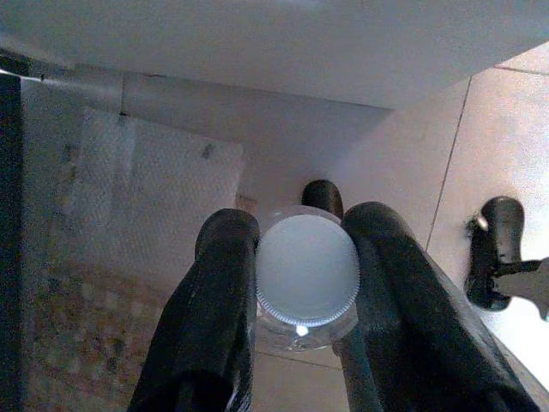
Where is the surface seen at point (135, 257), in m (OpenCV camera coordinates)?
(-0.271, 0.096, 0.668)

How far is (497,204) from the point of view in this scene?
1.932ft

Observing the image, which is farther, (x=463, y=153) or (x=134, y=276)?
(x=134, y=276)

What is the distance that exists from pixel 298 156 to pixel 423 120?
0.218 meters

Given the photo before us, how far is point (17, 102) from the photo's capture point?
25.22 inches

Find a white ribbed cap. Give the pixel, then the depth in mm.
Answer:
(308, 269), 87 mm

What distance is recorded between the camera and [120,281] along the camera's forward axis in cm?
68.3

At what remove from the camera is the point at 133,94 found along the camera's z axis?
618 millimetres

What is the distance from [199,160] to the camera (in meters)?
0.621

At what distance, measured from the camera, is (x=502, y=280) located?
1.854ft

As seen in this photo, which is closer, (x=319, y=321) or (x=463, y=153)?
(x=319, y=321)

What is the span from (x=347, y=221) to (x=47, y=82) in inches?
28.89

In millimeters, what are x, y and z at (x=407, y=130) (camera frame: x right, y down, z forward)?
(217, -129, 591)

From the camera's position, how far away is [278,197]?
62.4 centimetres

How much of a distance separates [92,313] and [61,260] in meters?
0.123

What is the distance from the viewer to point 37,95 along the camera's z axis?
2.114 ft

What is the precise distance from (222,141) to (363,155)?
0.245 metres

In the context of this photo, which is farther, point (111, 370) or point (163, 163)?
point (111, 370)
